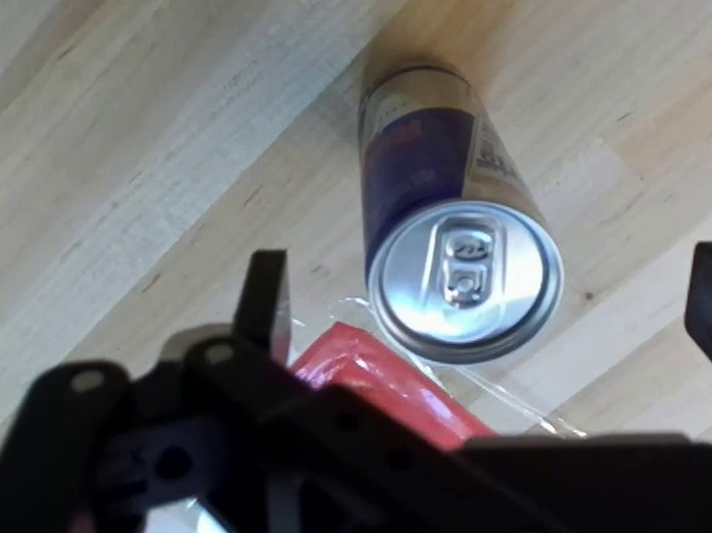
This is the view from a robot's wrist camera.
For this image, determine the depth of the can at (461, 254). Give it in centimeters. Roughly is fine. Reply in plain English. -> Measured from the camera, the can at (461, 254) is 20 cm away.
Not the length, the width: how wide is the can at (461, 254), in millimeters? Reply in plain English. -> For the can at (461, 254), the width is 48 mm.
